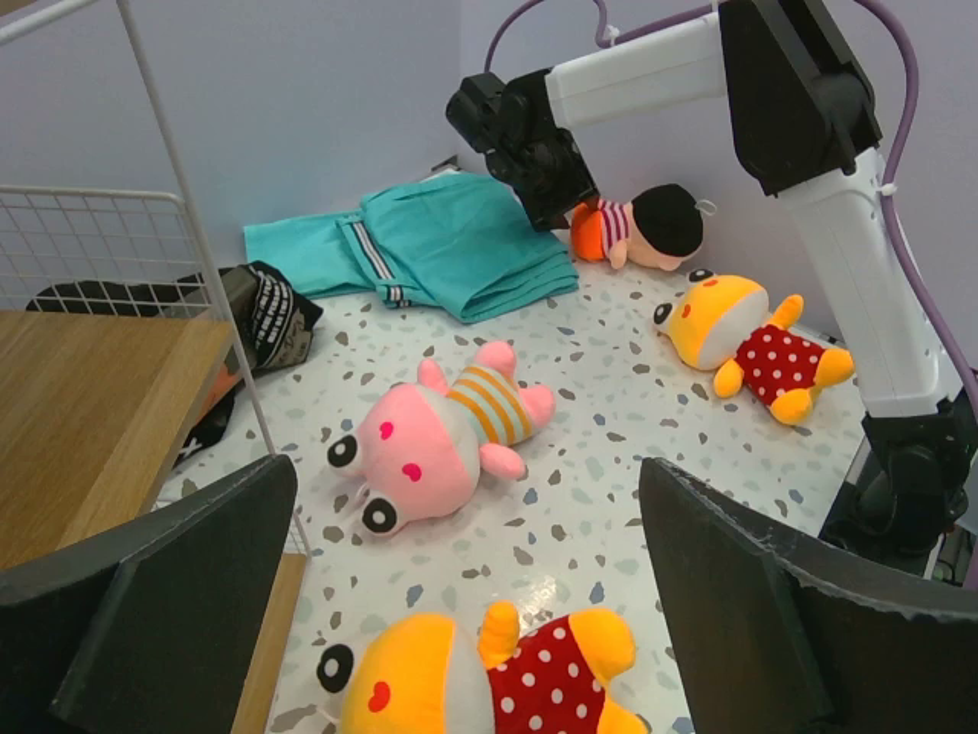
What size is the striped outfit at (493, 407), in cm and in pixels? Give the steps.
True span ≈ 8.1 cm
Edge pixels: (467, 369), (517, 442)
Span in pixels = sqrt((517 - 467)^2 + (442 - 369)^2) = 88 px
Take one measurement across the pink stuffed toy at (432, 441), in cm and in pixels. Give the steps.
True span ≈ 16.8 cm
Edge pixels: (366, 480), (525, 389)
Span in pixels = sqrt((525 - 366)^2 + (480 - 389)^2) = 183 px
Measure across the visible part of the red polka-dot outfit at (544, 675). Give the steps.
True span ≈ 6.7 cm
Edge pixels: (489, 675), (593, 675)
Span in pixels = 593 - 489 = 104 px
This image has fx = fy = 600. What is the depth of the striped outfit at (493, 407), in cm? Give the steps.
Depth = focal length * true span / span in pixels = 600 * 8.1 / 88 = 55.2 cm
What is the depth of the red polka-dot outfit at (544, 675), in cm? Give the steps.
Depth = focal length * true span / span in pixels = 600 * 6.7 / 104 = 38.7 cm
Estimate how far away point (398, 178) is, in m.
0.948
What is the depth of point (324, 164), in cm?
82.3
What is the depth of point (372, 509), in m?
0.475
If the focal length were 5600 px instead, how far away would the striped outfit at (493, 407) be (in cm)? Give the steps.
Depth = focal length * true span / span in pixels = 5600 * 8.1 / 88 = 515.5 cm
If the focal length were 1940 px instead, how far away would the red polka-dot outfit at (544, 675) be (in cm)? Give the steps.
Depth = focal length * true span / span in pixels = 1940 * 6.7 / 104 = 125.0 cm
